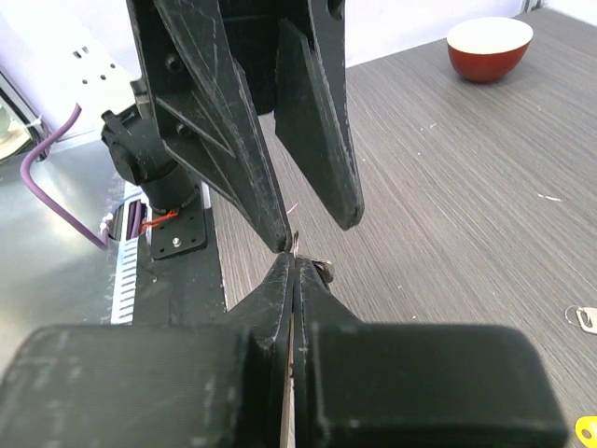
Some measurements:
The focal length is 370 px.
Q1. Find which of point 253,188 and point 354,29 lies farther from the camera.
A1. Point 354,29

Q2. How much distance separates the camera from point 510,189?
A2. 0.417 m

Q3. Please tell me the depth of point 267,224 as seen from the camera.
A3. 0.131 m

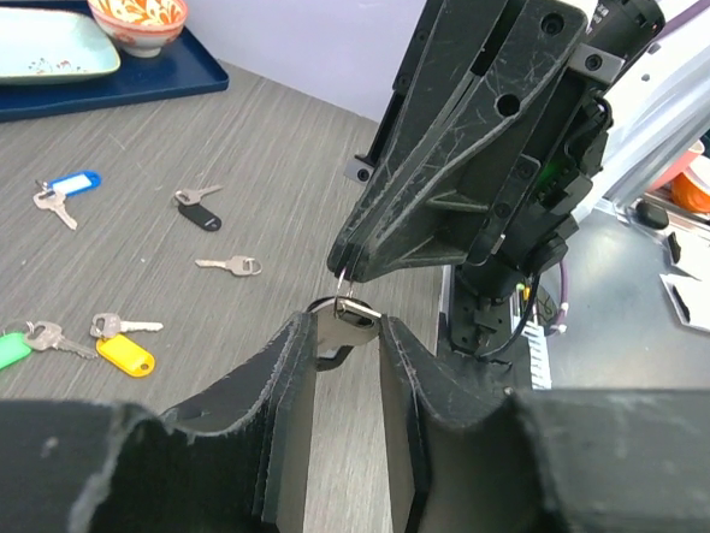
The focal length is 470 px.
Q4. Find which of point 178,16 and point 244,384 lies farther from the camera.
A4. Point 178,16

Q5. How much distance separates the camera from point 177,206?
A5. 0.476 m

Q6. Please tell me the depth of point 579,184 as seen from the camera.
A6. 0.305 m

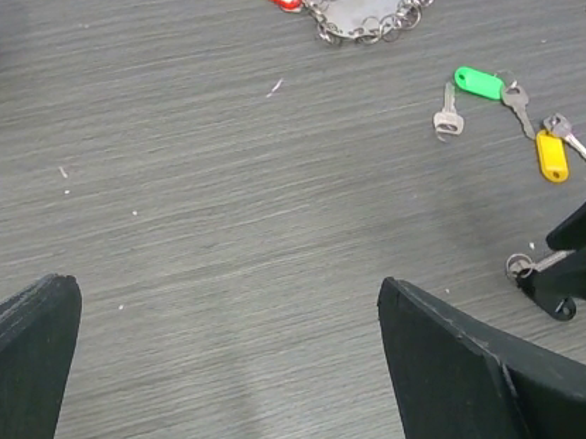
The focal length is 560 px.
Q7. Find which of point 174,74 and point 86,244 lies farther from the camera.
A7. Point 174,74

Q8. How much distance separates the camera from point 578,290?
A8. 0.361 m

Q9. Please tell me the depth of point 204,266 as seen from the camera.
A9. 0.401 m

